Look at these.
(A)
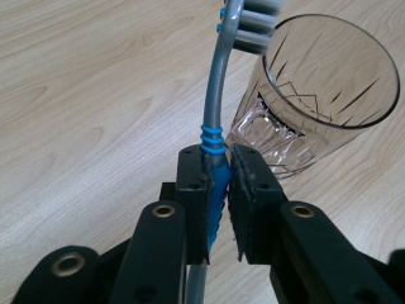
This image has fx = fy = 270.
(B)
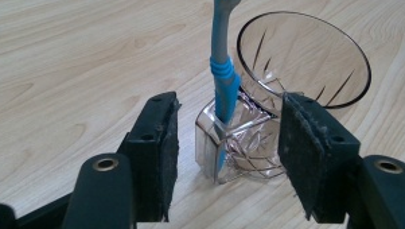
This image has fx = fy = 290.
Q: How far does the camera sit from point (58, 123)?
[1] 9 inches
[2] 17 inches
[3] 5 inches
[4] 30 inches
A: [1] 9 inches
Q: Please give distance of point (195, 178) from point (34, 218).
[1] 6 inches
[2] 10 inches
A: [1] 6 inches
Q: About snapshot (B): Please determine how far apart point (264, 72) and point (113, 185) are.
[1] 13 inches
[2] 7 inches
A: [2] 7 inches
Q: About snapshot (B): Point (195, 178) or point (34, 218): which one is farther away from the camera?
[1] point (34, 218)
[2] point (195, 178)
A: [2] point (195, 178)
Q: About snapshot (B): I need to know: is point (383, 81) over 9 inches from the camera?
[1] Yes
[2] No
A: [1] Yes
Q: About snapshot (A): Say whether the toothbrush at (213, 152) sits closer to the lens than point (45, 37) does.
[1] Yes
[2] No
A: [1] Yes
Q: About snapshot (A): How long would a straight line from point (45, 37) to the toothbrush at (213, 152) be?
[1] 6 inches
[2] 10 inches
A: [2] 10 inches
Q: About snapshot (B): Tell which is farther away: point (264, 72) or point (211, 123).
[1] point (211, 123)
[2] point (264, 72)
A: [2] point (264, 72)
